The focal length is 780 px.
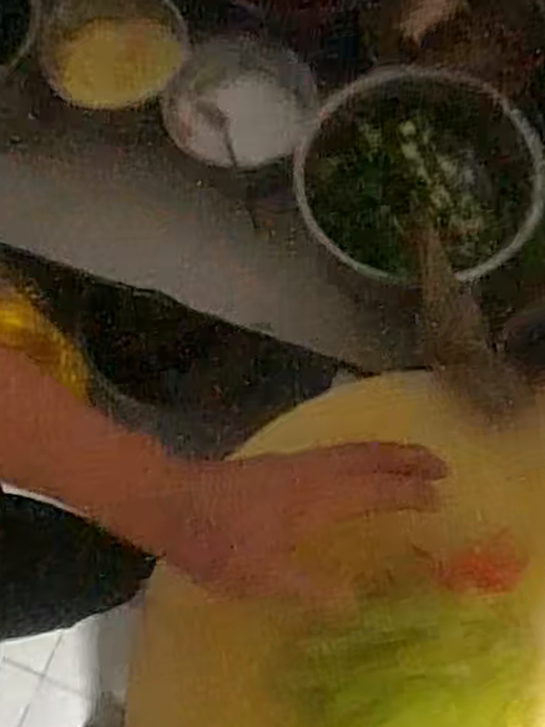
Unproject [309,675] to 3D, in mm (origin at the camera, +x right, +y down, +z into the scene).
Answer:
(23, 184, 472)

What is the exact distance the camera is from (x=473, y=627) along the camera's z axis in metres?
0.46

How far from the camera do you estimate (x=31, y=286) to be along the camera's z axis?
2.081 ft

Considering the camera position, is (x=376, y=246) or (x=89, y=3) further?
(x=89, y=3)

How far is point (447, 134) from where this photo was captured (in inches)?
22.52

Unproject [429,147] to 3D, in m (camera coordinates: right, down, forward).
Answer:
(0.118, -0.162, 0.577)

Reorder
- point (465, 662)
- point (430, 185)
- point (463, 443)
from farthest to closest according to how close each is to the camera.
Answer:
point (430, 185) > point (463, 443) > point (465, 662)

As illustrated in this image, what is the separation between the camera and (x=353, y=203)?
58.8cm

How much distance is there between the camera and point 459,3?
0.64 metres

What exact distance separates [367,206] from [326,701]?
34.1 cm

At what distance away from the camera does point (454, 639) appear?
0.45 metres

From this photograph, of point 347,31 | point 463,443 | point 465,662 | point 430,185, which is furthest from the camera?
point 347,31

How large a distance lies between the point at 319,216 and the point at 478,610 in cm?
29.9

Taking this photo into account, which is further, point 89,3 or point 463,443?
point 89,3

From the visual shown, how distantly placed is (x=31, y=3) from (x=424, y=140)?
1.196 feet

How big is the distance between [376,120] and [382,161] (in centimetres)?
3.1

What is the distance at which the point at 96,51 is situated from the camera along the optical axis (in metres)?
0.68

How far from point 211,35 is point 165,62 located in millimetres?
51

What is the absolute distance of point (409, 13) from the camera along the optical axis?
0.64m

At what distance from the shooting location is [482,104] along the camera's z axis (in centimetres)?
55.9

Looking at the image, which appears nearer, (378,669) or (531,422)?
(378,669)

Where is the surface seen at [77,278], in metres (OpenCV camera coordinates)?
(-0.157, -0.069, 0.642)
